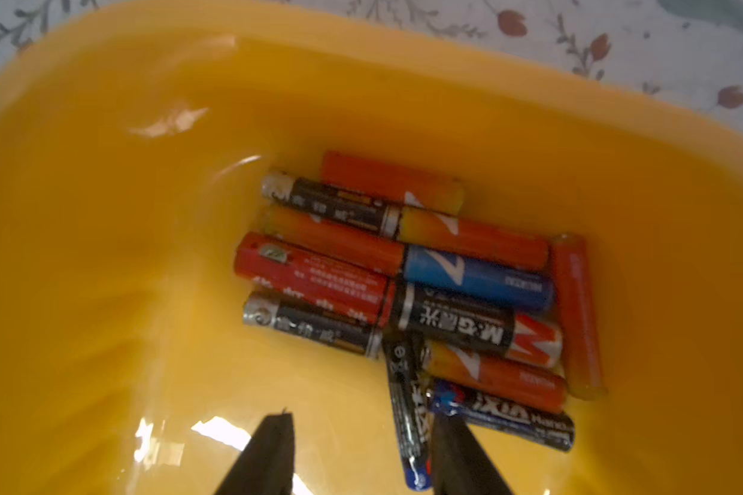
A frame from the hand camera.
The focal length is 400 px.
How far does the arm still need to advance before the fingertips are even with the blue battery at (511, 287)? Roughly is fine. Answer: In the pointing direction, the distance still to close between the jaws and the blue battery at (511, 287) is 35 millimeters.
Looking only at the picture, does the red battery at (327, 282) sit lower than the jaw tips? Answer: No.
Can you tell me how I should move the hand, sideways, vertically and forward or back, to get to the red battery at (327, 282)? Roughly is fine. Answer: Your fingertips get to the red battery at (327, 282) if you move the hand 11 millimeters left, 18 millimeters up and 34 millimeters forward.
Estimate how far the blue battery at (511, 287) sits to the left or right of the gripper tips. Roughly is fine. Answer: The horizontal offset in the image from the tool tip to the blue battery at (511, 287) is 44 millimeters right.
